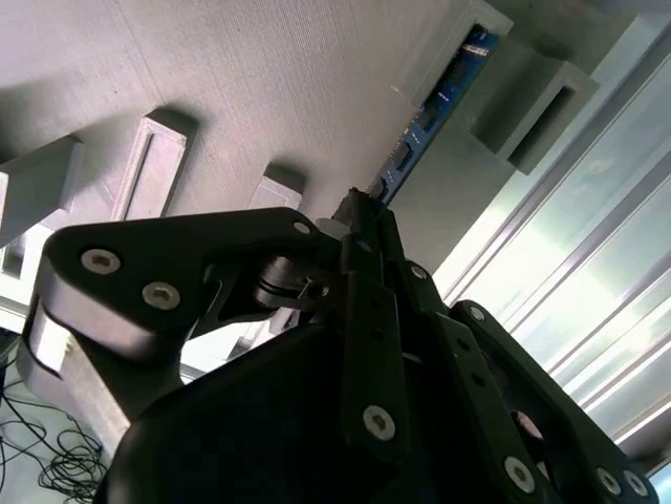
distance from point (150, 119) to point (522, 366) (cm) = 14
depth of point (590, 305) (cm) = 21
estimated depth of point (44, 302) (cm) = 7
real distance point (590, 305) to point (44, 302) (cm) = 23
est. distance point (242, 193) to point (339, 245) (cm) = 7
